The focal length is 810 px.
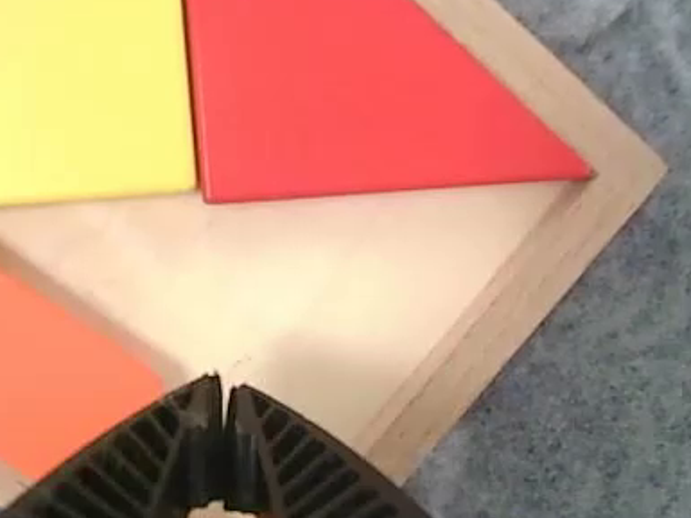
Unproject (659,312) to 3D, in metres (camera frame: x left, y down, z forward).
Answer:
(-0.061, 0.011, 0.168)

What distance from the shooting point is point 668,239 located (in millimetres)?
167

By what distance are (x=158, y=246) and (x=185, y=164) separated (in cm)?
1.7

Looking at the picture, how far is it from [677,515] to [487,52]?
0.100 meters

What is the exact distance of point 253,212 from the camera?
0.147m

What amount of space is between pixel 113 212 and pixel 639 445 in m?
0.112

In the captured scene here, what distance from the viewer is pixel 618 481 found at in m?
0.169

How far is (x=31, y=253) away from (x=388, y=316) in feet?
0.217

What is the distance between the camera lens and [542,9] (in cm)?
15.8

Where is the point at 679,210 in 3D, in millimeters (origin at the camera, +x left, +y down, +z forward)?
(-64, -9, 167)

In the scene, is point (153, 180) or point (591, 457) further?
point (591, 457)

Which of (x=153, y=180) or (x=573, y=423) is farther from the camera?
(x=573, y=423)

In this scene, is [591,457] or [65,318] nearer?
[65,318]

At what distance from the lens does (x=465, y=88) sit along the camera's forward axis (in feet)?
0.482

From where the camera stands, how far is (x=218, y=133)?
0.138 m

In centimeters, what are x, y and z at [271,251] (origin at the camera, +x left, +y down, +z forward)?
(1.3, -0.1, 14.9)

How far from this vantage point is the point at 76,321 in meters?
0.135

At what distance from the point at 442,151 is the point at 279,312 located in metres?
0.041

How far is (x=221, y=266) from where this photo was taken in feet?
0.482

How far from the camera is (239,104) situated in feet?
0.453
